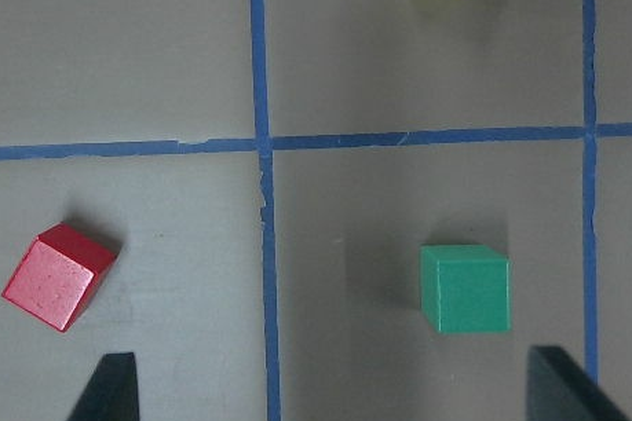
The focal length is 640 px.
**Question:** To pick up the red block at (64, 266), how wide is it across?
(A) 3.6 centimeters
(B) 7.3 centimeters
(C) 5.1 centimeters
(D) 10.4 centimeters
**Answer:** (C)

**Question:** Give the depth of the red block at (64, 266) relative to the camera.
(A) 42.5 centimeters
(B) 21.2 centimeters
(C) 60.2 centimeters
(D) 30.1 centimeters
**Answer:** (A)

